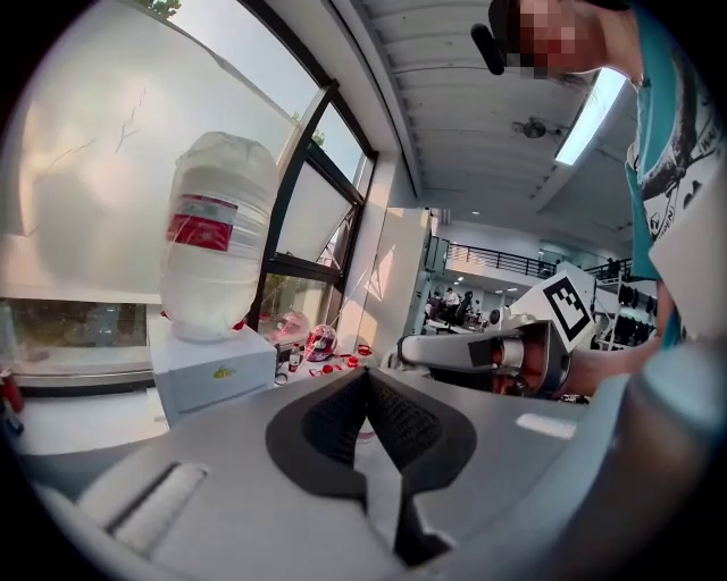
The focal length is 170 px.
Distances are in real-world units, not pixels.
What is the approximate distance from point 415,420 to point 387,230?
62.00 inches

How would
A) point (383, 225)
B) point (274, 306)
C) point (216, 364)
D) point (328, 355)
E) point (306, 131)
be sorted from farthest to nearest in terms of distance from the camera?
point (383, 225), point (274, 306), point (328, 355), point (306, 131), point (216, 364)

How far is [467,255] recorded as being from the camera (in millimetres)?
6253

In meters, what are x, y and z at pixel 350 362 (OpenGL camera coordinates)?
(-0.112, -0.529, -1.129)

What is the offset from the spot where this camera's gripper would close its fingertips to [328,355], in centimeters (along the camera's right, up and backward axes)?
(-30.1, -48.6, -115.2)

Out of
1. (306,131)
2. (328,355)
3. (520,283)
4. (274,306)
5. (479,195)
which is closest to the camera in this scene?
(306,131)

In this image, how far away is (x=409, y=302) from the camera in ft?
4.592

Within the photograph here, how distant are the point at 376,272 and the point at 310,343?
2.678 feet

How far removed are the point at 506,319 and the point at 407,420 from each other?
156 mm

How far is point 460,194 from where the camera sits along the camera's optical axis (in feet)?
7.660

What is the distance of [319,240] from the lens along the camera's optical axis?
1426 mm

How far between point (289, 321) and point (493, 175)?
9.653 ft

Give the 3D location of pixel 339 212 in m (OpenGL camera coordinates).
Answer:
(-0.254, 0.685, -1.502)

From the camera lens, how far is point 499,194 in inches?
78.36

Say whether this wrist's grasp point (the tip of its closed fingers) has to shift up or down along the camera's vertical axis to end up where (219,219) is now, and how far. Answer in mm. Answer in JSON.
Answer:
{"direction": "up", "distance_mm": 181}

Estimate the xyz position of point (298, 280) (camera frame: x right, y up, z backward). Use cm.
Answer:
(-62.6, 5.3, -150.7)

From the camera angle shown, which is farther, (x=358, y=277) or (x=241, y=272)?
(x=358, y=277)

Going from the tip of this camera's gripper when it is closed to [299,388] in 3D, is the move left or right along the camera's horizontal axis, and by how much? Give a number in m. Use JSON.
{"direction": "left", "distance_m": 0.041}

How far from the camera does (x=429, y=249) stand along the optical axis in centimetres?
187.0

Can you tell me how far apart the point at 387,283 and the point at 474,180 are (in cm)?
200.8

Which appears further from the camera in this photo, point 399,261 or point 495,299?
point 495,299

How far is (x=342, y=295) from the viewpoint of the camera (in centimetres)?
162.5

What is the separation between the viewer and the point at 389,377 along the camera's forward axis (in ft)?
0.296

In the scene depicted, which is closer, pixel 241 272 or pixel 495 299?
pixel 241 272

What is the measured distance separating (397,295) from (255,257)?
121.4 cm

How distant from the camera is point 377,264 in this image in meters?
1.534

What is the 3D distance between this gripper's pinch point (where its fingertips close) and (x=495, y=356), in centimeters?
9.7
